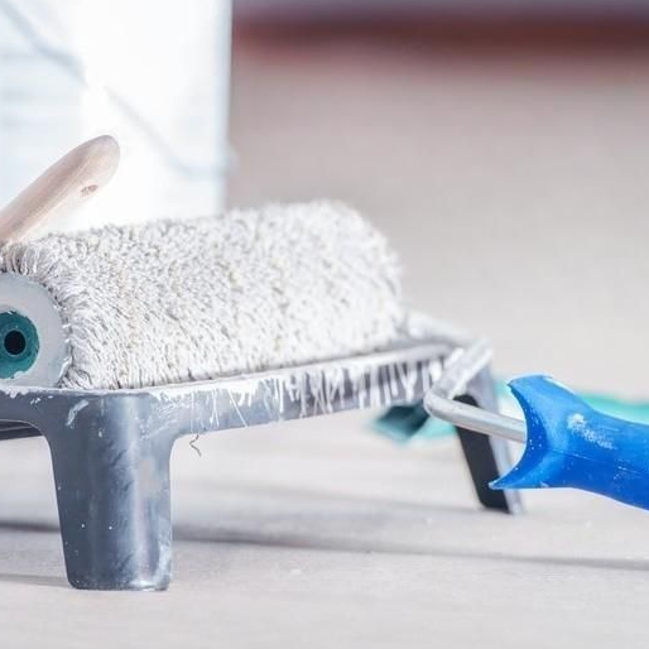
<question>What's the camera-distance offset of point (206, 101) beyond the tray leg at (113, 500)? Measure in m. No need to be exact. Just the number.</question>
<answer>0.48</answer>
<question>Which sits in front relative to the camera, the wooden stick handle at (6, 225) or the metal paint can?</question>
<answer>wooden stick handle</answer>
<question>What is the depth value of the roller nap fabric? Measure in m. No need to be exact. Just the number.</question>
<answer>0.95</answer>
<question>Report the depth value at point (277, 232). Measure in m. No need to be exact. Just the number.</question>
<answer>1.01</answer>
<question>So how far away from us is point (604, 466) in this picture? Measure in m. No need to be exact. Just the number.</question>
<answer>0.93</answer>
